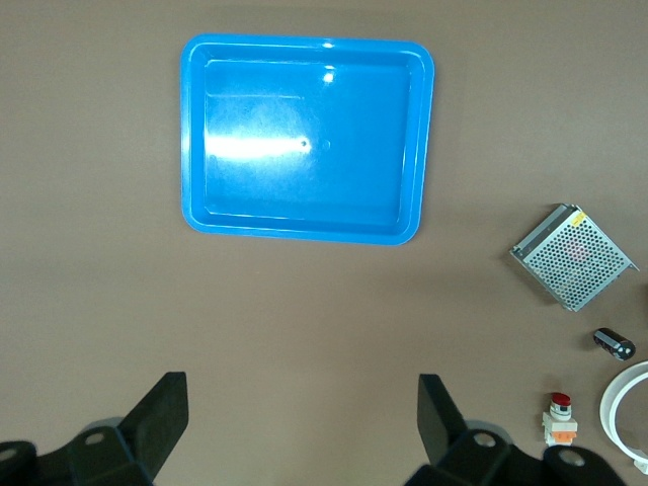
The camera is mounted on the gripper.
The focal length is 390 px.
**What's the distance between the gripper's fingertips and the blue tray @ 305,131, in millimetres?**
Approximately 445 millimetres.

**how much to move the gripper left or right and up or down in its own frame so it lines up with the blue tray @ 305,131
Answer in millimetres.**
Left 21 millimetres, up 190 millimetres.

